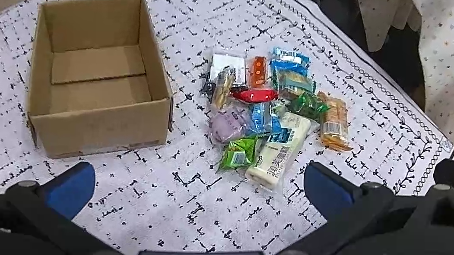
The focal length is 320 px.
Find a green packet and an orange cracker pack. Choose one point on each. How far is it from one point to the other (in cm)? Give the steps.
Green packet: at (238, 152), depth ≈ 36.4 cm
Orange cracker pack: at (333, 122), depth ≈ 41.1 cm
Difference across the image ≈ 14.0 cm
Depth difference = 41.1 - 36.4 = 4.7 cm
Straight-line distance = sqrt(difference across the image^2 + depth difference^2) = sqrt(14.0^2 + 4.7^2) = 14.8 cm
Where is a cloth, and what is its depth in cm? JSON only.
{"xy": [160, 7], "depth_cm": 57.0}
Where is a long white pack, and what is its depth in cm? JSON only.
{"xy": [279, 150], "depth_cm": 37.4}
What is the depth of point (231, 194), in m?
0.36
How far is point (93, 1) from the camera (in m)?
0.43
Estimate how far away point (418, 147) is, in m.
0.42
